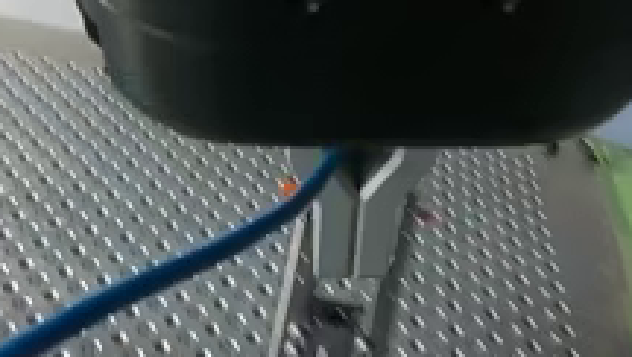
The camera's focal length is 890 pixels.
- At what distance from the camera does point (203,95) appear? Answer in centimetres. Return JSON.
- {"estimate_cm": 9.2}
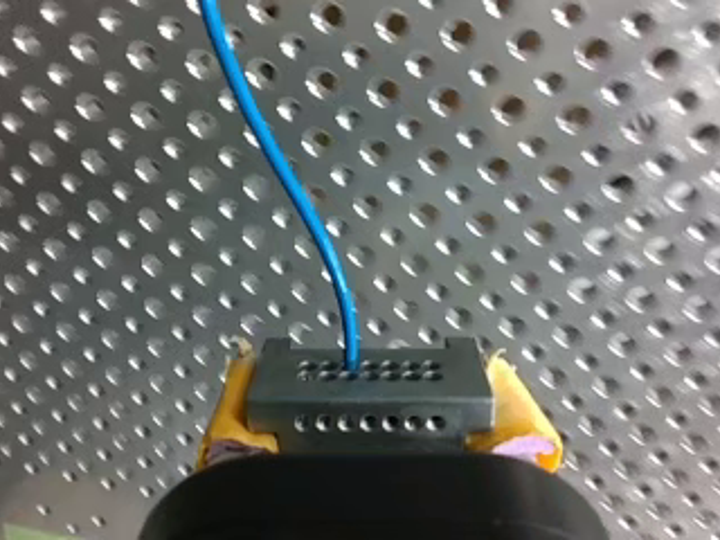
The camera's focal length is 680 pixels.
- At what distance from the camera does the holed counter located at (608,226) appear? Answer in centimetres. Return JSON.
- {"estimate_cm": 22.9}
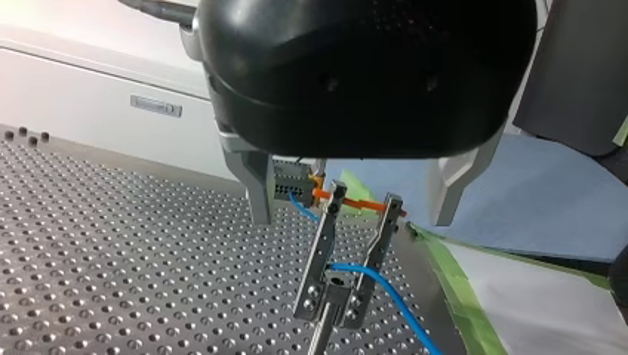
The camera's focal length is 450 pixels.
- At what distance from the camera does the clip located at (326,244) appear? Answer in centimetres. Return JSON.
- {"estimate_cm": 18.8}
